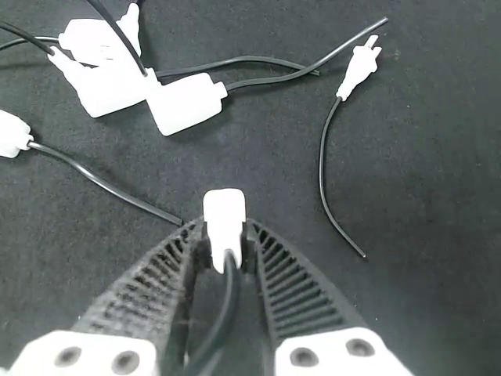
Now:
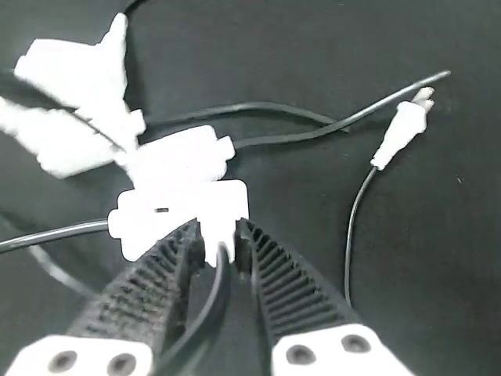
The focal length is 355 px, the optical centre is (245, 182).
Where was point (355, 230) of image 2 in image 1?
[326, 146]
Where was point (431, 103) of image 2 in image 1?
[379, 48]
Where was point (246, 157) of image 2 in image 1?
[237, 97]
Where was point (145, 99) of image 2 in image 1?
[156, 60]
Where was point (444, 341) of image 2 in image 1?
[401, 222]
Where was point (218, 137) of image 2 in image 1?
[214, 82]
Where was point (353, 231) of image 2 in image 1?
[324, 146]
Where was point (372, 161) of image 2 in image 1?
[336, 94]
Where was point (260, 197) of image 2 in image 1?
[250, 126]
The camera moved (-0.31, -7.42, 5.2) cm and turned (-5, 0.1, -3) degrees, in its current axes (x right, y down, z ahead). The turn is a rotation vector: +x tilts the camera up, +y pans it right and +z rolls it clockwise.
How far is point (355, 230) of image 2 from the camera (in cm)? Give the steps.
Same point in image 1: (326, 146)
Lens distortion: small
Corrected for the turn = (326, 146) rotated by (5, -0.1, 3) degrees = (329, 119)
Shift in y = 119 - 230 = -111 px
Pixels from centre = 119 - 182 = -63 px
Depth = (focal length · move down - pixels from centre · move ahead) / shift = (355 · (-7.42) - (-63) · 5.2) / (-111) = (-2634.1 - (-327.6)) / (-111) = -2306.5 / (-111) = 20.8 cm
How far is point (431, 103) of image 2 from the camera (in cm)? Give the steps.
Same point in image 1: (379, 48)
Lens distortion: small
Corrected for the turn = (379, 48) rotated by (5, -0.1, 3) degrees = (391, 19)
Shift in y = 19 - 103 = -84 px
Pixels from centre = 19 - 182 = -163 px
Depth = (focal length · move down - pixels from centre · move ahead) / shift = (355 · (-7.42) - (-163) · 5.2) / (-84) = (-2634.1 - (-847.6)) / (-84) = -1786.5 / (-84) = 21.3 cm
